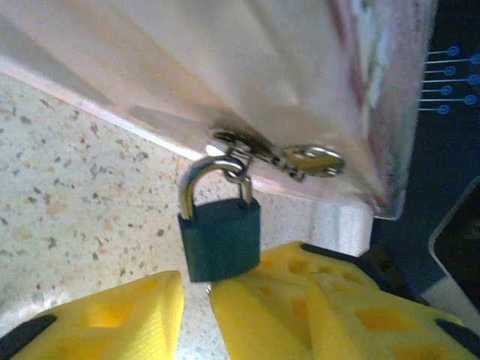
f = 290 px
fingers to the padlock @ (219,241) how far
That's about 0.019 m.
